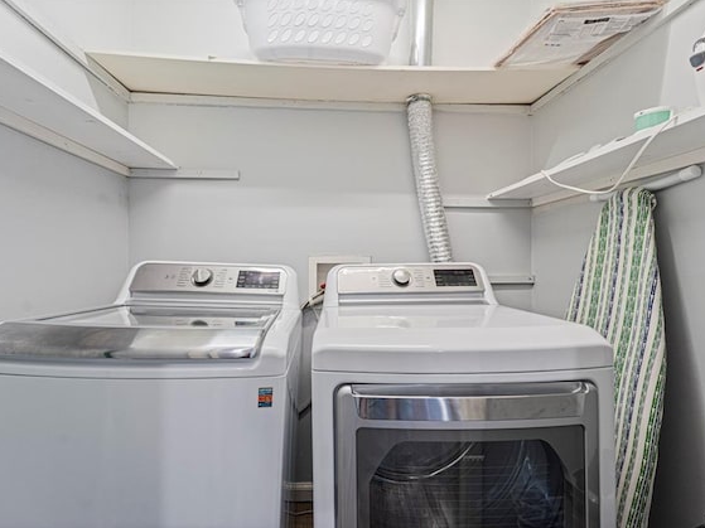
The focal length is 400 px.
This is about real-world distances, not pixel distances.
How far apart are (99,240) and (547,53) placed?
177 centimetres

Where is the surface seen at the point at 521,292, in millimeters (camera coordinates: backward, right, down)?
(-1956, 808, 139)

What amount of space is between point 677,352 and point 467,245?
3.02ft

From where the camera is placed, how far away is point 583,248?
1570 mm

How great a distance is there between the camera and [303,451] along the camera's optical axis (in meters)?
1.81

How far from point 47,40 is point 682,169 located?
73.2 inches

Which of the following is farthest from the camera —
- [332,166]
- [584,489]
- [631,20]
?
[332,166]

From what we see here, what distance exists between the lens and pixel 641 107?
125 cm

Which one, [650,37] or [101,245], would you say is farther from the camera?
[101,245]

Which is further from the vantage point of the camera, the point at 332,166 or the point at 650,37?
the point at 332,166

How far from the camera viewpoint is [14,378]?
0.79 metres

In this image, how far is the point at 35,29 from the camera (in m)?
1.13

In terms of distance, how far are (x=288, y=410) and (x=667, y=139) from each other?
3.67 ft

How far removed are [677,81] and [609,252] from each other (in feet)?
1.61

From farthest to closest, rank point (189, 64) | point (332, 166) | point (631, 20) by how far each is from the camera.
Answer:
point (332, 166) > point (189, 64) > point (631, 20)

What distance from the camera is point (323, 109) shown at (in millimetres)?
1840

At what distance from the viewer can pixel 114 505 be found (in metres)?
0.79

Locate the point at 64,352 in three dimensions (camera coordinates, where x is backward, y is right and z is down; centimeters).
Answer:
(-78, -58, 18)

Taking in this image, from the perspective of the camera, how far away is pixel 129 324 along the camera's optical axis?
98 cm

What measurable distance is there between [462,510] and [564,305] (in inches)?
43.3

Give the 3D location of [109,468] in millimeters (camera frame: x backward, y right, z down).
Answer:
(-792, -492, 413)

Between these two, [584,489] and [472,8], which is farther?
[472,8]

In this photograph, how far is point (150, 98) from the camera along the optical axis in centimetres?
175
